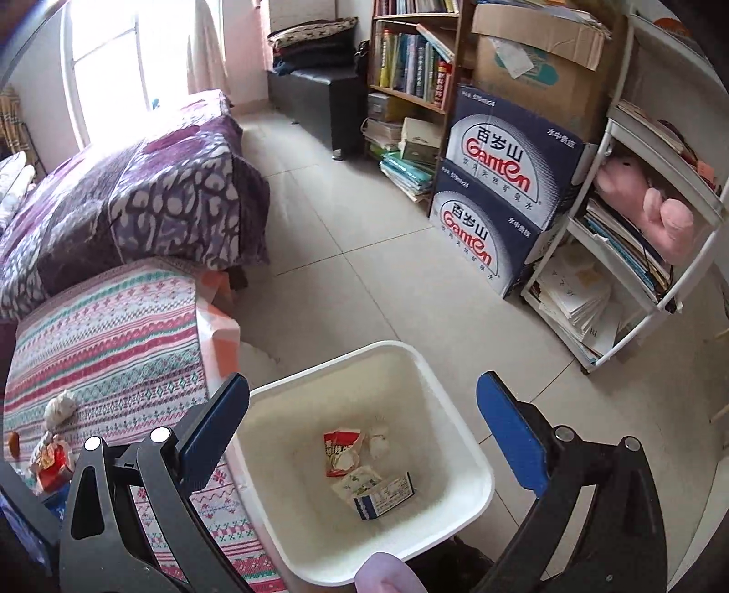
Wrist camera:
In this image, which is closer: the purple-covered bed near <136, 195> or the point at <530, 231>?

purple-covered bed near <136, 195>

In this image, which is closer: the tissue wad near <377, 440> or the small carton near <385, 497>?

small carton

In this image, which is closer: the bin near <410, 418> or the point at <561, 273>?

bin near <410, 418>

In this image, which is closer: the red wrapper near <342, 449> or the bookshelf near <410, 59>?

red wrapper

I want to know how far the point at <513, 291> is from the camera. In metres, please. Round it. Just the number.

0.72

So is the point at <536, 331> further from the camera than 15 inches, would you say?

yes

